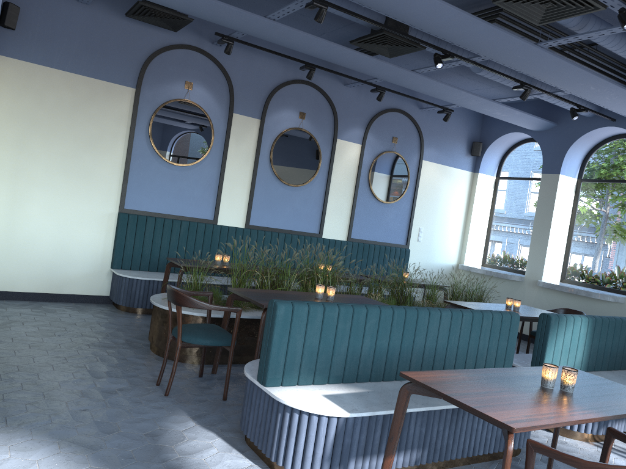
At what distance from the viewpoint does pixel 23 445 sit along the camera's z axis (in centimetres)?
295

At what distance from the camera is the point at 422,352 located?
3746 millimetres

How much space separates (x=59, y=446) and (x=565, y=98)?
7389 millimetres

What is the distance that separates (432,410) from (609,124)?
21.1ft

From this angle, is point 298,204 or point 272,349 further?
point 298,204

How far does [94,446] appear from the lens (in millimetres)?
3059

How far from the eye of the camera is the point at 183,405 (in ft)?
12.6

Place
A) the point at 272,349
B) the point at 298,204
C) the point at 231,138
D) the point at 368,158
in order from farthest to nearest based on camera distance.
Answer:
the point at 368,158 > the point at 298,204 > the point at 231,138 > the point at 272,349

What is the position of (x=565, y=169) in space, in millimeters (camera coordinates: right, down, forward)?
(3962, -1020, 8496)

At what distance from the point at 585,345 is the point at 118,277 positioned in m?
5.06

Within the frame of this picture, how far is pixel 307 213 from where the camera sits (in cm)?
813

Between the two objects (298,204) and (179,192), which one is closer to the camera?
(179,192)

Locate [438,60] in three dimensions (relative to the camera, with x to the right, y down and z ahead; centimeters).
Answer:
(137, -190, 589)

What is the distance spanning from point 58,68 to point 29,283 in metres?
2.48

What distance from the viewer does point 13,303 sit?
6.06 metres

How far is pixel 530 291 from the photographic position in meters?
8.65

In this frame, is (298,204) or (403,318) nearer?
(403,318)

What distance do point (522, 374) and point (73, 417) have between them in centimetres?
274

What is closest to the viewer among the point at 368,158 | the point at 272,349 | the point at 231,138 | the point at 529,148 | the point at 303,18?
the point at 272,349

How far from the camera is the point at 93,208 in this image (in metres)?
6.54

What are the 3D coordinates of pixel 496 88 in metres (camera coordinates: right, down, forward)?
(2.91, -2.32, 8.60)

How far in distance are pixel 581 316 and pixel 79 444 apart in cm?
407

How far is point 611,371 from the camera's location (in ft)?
16.5
